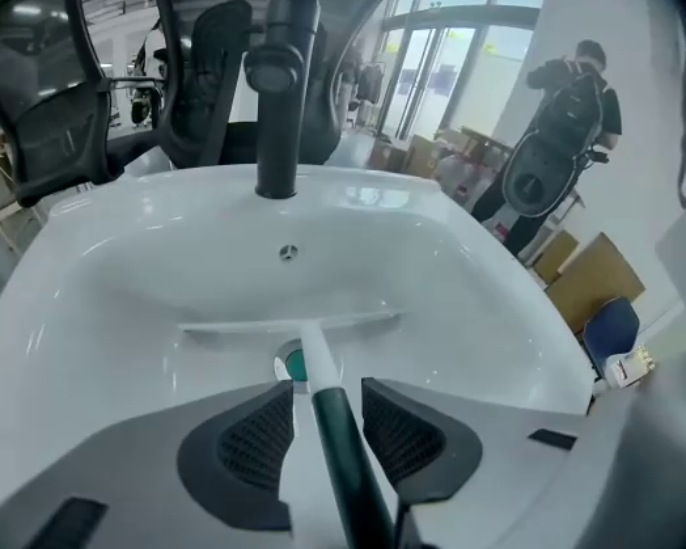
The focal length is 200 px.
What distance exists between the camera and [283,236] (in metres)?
0.181

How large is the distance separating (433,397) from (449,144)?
2363 millimetres

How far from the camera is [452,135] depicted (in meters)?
1.793

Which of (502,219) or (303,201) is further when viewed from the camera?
(502,219)

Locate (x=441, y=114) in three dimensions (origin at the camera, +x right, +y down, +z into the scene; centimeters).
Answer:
(154.0, -244.2, 243.5)

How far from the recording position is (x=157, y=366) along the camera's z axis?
147 mm

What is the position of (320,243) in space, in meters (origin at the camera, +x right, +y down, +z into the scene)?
(-0.023, -0.033, 0.201)

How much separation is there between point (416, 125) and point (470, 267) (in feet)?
12.789

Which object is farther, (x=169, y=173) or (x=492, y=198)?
(x=492, y=198)

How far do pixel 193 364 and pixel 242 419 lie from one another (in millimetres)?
172

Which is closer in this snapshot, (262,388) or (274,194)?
(262,388)

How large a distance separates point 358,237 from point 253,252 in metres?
0.111

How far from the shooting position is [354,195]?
22.9cm

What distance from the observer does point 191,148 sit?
1.113 ft

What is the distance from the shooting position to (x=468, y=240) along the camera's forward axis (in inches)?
9.29

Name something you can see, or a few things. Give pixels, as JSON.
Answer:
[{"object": "squeegee", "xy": [337, 459]}, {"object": "white sink", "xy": [83, 299]}, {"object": "person", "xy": [571, 89]}, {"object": "green drain", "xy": [295, 367]}, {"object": "black faucet", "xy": [278, 79]}]

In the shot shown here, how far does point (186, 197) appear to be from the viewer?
0.159m

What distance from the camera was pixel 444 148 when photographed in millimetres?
1579
